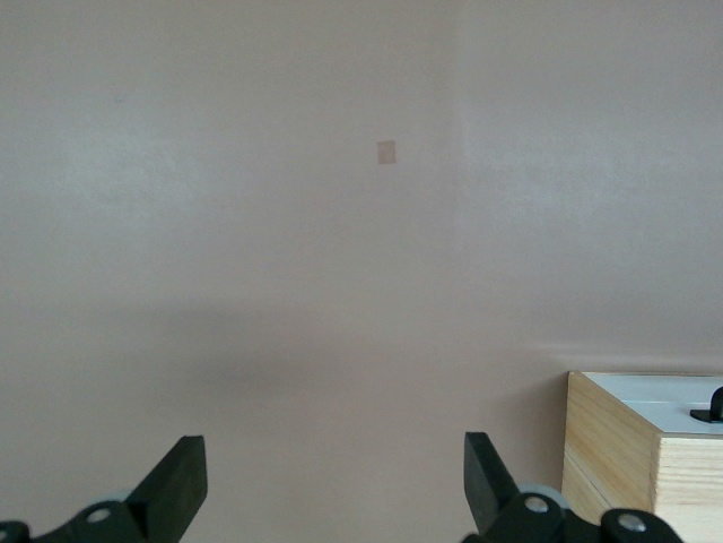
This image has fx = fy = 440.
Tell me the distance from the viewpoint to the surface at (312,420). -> about 24.6 inches
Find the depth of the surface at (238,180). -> about 23.4 inches
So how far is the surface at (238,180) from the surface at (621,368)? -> about 23.0 inches
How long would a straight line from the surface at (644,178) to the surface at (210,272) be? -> about 23.5 inches
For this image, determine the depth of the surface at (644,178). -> about 22.5 inches
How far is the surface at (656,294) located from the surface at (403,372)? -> about 14.1 inches
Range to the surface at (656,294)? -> about 23.1 inches
